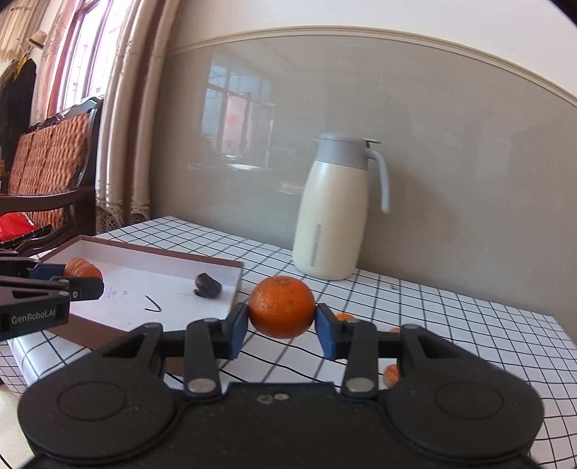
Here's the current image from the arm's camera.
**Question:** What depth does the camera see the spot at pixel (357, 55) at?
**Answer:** 50 cm

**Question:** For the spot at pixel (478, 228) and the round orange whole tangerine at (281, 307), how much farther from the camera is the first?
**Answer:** 36 cm

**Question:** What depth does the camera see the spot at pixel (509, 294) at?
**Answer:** 48 cm

